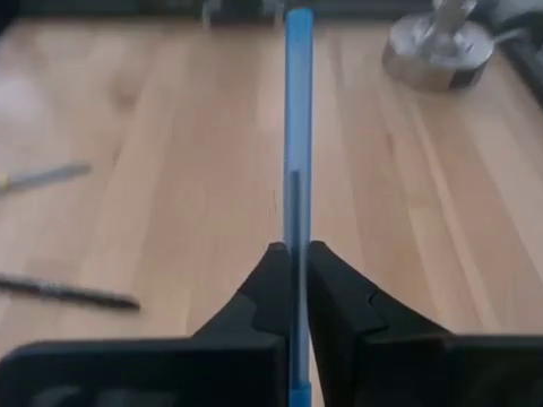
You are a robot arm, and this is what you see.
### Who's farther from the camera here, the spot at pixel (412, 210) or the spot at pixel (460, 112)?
The spot at pixel (460, 112)

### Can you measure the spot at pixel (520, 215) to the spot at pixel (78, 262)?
389 mm

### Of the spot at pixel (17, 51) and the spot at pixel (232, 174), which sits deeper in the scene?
The spot at pixel (17, 51)

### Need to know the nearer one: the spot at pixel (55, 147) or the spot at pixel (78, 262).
The spot at pixel (78, 262)

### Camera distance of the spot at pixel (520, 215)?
334 mm

